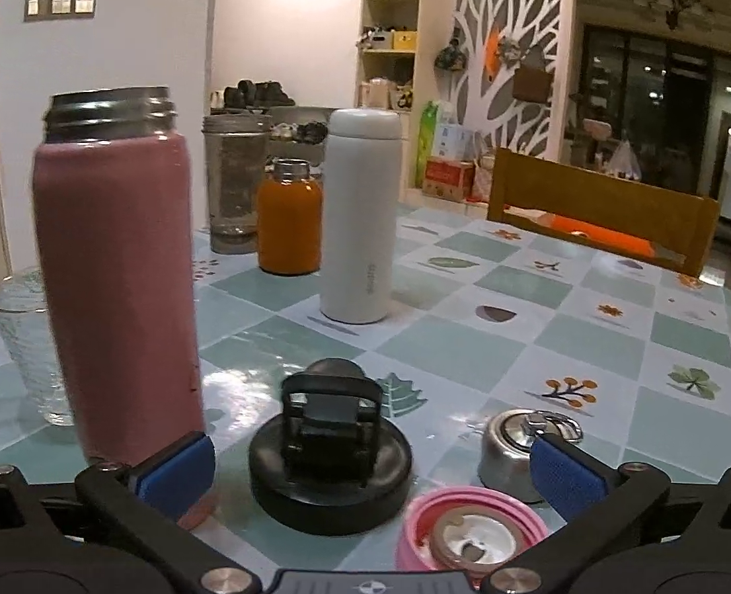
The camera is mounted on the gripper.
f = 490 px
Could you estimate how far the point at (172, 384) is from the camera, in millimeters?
approximately 199mm
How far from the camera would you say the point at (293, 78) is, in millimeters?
approximately 3238mm
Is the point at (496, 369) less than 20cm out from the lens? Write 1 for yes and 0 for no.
0
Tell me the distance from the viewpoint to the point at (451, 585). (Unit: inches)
approximately 2.2in
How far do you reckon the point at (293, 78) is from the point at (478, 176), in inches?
approximately 58.9in
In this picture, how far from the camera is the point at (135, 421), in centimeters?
approximately 19.1cm
